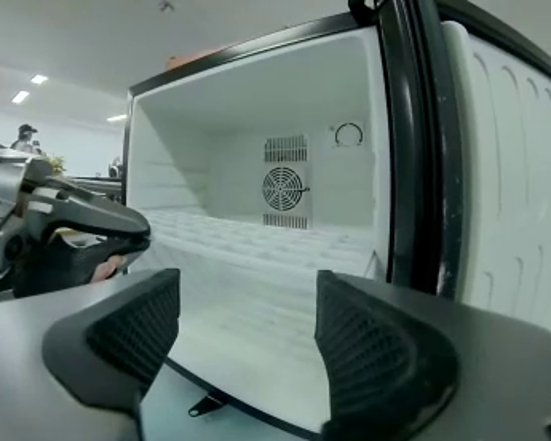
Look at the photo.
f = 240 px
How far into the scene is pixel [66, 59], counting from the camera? 63.8 inches
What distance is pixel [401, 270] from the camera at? 6.1 inches
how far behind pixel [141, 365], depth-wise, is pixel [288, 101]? 9.3 inches
